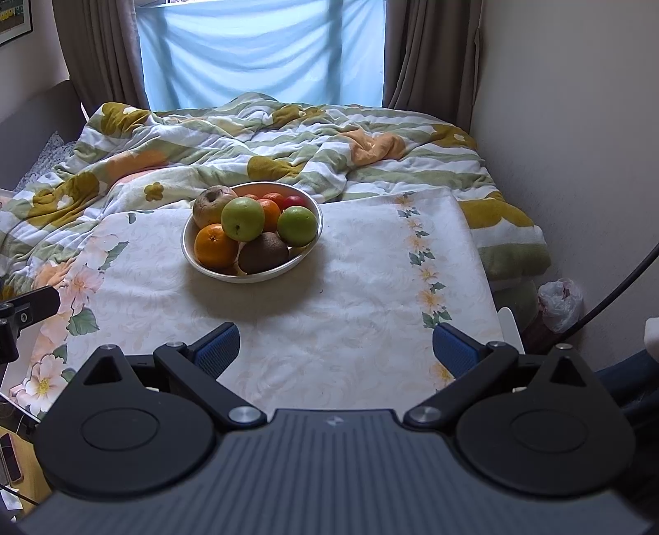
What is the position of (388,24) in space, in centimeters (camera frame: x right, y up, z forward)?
(24.9, 103.2, 109.0)

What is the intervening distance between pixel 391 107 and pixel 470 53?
0.50m

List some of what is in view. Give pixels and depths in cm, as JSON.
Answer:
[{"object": "brownish apple", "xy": [211, 201], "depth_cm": 40.2}, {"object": "brown kiwi-like fruit", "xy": [264, 252], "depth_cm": 35.9}, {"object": "plastic bag", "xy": [560, 301], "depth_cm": 65.5}, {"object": "floral cloth-covered table", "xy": [371, 264], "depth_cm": 40.3}, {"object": "rumpled flowered blanket", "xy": [288, 140], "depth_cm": 103.9}]

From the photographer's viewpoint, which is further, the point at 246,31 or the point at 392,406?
the point at 246,31

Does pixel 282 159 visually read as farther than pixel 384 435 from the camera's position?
Yes

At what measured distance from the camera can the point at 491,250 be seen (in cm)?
57.8

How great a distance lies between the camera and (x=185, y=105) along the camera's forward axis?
143.9cm

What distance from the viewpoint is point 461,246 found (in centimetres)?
41.4

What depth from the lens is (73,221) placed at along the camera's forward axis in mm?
752

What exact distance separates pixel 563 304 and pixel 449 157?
0.59 meters

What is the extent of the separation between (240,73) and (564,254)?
161.9 cm

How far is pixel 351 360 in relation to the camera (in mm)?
309

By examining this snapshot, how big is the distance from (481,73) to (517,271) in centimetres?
101.9

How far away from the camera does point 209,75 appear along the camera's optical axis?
1338 millimetres

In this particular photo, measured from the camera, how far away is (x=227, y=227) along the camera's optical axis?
1.138 feet

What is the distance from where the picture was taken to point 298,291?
37.0 centimetres

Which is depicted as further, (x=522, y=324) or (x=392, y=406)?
(x=522, y=324)

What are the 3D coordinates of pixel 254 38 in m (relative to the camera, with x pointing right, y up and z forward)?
(-0.391, 1.073, 1.224)
